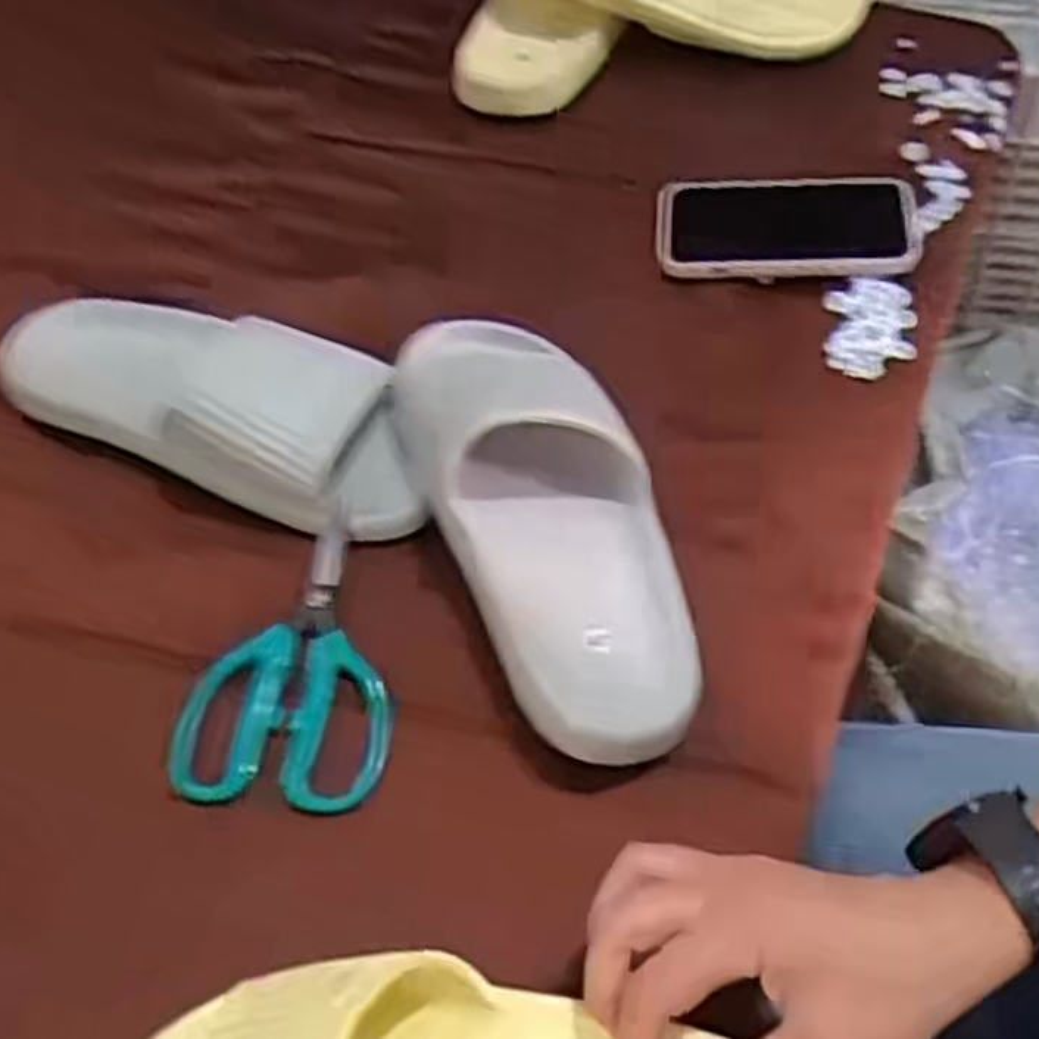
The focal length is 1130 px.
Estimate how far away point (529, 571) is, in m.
0.511
